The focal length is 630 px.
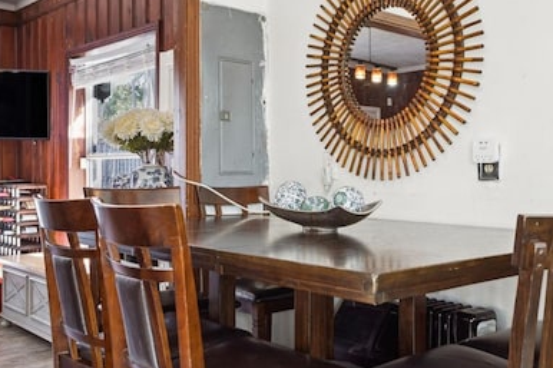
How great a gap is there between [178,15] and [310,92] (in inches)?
29.7

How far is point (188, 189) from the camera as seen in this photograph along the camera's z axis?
10.3 ft

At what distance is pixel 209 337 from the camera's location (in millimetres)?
1811

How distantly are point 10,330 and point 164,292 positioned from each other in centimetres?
295

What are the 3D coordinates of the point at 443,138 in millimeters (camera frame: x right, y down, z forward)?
(685, -189, 2549)

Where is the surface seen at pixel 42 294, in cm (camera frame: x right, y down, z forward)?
(-158, 75, 453)

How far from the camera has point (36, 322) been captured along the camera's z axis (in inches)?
180

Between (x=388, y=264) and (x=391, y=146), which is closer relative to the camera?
(x=388, y=264)

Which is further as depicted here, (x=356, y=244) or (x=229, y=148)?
(x=229, y=148)

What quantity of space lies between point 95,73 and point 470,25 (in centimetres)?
344

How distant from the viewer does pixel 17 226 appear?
554 centimetres

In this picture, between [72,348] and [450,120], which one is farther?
[450,120]

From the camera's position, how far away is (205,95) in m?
3.23

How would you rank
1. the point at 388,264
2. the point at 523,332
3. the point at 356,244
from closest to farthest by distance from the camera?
the point at 523,332
the point at 388,264
the point at 356,244

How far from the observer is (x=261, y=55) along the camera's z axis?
3451 mm

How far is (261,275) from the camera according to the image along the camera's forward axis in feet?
4.83

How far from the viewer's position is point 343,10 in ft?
9.87

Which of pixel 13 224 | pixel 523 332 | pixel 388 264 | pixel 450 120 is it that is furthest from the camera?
pixel 13 224

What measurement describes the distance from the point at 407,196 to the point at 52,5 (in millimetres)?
4228

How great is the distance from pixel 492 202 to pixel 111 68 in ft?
11.1

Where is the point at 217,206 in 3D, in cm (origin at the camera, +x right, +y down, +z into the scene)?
(-26, 10, 282)

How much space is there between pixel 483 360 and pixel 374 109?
1.58 m

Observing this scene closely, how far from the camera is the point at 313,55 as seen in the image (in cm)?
318
